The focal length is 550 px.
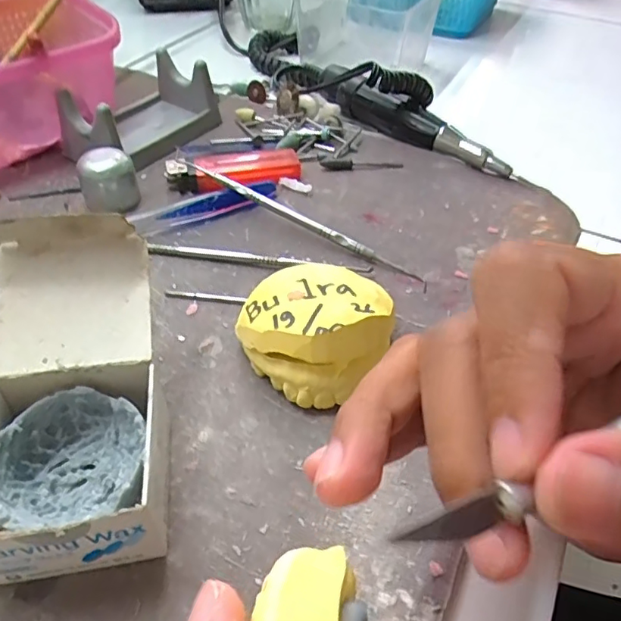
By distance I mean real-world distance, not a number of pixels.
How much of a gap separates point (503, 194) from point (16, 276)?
267mm

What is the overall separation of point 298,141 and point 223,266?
12.8 cm

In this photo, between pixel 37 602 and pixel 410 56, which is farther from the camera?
pixel 410 56

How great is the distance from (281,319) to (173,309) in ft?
0.230

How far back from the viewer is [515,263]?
114 mm

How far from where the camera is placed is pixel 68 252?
202 millimetres

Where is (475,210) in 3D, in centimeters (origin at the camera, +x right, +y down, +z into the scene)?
(9.5, -5.8, 31.6)

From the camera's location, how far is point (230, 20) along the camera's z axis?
1.903ft

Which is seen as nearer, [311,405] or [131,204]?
[311,405]

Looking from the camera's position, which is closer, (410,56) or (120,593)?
(120,593)

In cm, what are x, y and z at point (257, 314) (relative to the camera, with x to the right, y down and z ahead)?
(-2.1, 0.2, 21.9)

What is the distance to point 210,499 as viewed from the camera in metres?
0.191

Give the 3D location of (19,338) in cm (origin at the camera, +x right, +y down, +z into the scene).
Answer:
(-10.0, 1.0, 18.8)

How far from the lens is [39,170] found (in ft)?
1.114

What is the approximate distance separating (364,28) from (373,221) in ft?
0.740

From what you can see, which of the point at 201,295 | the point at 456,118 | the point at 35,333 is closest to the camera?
the point at 35,333

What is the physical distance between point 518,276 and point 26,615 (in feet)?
0.553

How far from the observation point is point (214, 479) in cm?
19.6

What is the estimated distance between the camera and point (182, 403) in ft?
0.719

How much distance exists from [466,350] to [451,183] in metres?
0.238

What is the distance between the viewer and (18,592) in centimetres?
16.8

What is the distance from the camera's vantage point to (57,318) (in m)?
0.194

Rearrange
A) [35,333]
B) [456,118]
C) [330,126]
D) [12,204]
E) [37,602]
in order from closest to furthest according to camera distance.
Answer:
[37,602] → [35,333] → [12,204] → [330,126] → [456,118]
